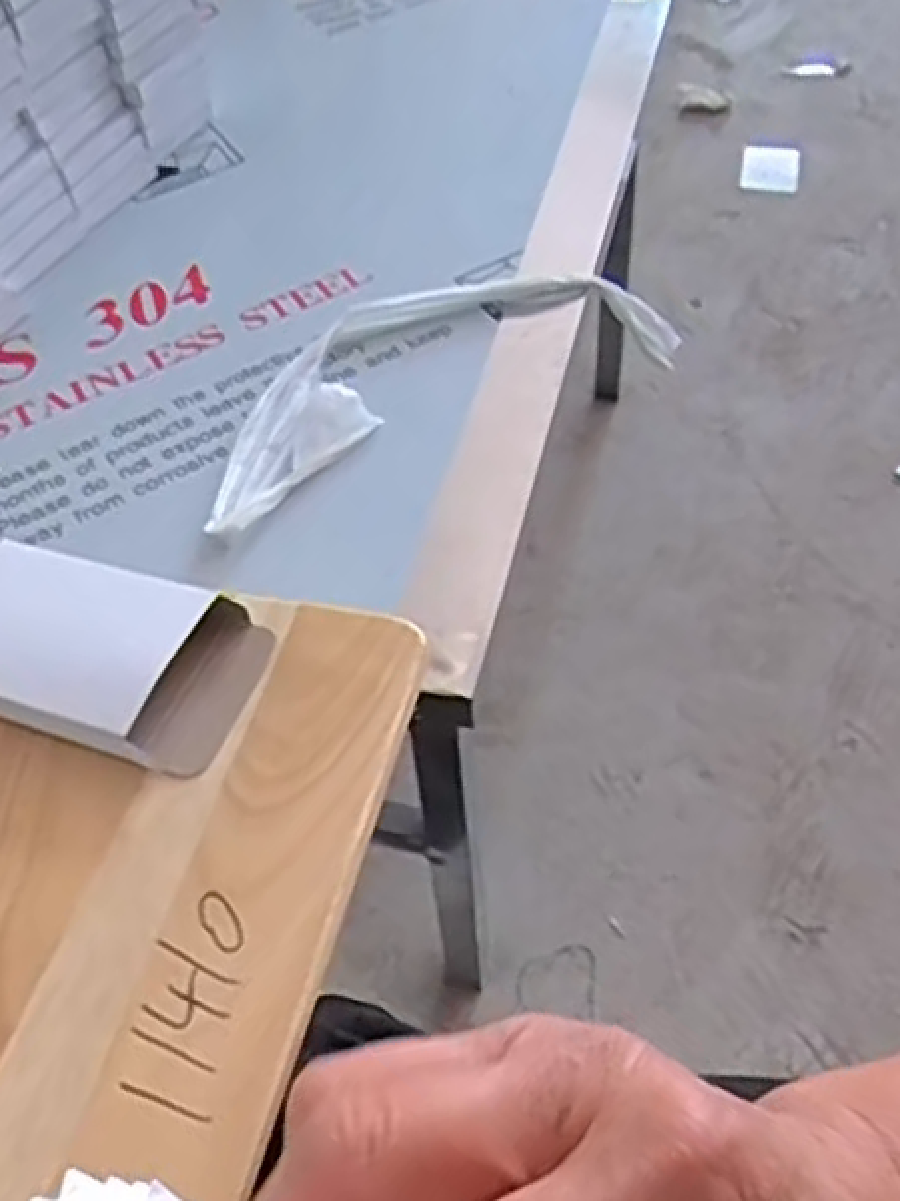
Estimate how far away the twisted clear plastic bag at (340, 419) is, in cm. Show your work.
Edges: (202, 527), (681, 341)
Actual size ~ 34.9 cm
Size in the image = sqrt((681 - 202)**2 + (527 - 341)**2) = 514 px
Focal length ~ 1150 px
Depth = focal length * actual size / size in the image = 1150 * 34.9 / 514 = 78.1 cm
